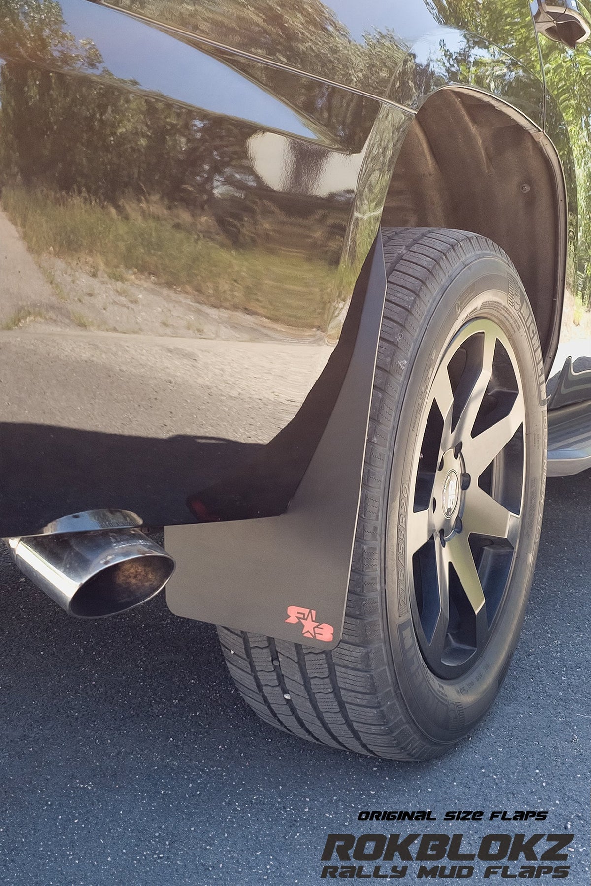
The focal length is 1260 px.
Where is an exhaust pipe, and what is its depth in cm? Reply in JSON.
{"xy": [95, 563], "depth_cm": 149.5}
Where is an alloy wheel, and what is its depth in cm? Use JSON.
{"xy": [465, 497], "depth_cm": 194.3}
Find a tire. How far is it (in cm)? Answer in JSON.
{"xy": [426, 517], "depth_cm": 179.2}
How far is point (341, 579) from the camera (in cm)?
161.3
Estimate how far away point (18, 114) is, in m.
1.32
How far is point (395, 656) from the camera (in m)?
1.71
